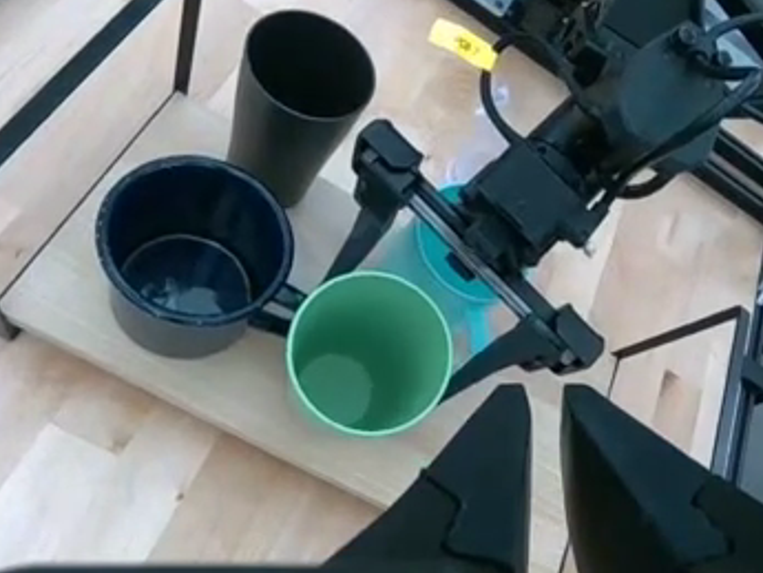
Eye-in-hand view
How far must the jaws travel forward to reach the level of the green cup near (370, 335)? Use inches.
12.2 in
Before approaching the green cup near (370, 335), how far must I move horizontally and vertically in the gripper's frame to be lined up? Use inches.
Left by 3.1 in and down by 4.6 in
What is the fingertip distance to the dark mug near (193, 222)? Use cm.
40.3 cm
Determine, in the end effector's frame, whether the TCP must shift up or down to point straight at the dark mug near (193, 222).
Down
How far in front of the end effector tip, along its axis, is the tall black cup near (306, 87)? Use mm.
389 mm
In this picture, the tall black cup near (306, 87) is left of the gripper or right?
Left
